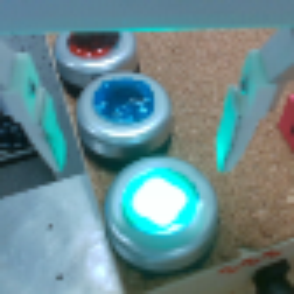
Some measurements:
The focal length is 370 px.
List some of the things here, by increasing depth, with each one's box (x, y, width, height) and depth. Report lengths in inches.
- round silver push light: [105, 158, 112, 115]; 8.1 in
- round silver push light: [77, 74, 95, 87]; 9.8 in
- black plastic part: [252, 259, 42, 35]; 10.9 in
- round silver push light: [56, 32, 80, 56]; 11.3 in
- metal plate: [0, 175, 122, 119]; 27.8 in
- black plastic part: [0, 112, 35, 52]; 66.4 in

